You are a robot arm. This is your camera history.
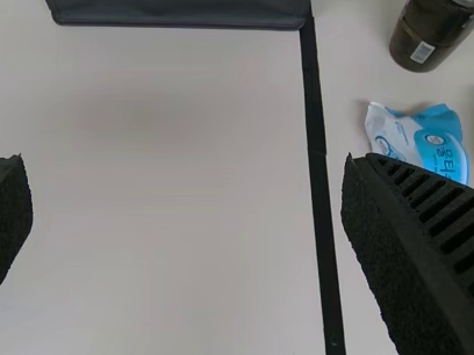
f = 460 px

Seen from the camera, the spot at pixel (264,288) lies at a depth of 43 centimetres.
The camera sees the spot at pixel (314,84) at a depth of 50 centimetres.
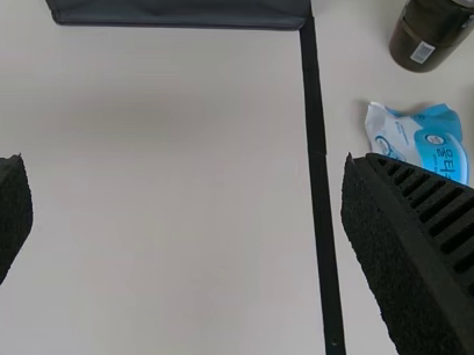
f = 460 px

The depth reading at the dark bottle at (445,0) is 41 centimetres.
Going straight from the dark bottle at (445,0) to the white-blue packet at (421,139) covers 13 centimetres.
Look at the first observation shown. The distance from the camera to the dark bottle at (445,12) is 42 centimetres.
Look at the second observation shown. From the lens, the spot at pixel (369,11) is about 54 centimetres away.
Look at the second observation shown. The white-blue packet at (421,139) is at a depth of 42 centimetres.
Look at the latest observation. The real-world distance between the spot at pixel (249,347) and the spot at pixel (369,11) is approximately 40 centimetres.
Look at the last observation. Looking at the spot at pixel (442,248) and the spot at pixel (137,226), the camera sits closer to the spot at pixel (442,248).
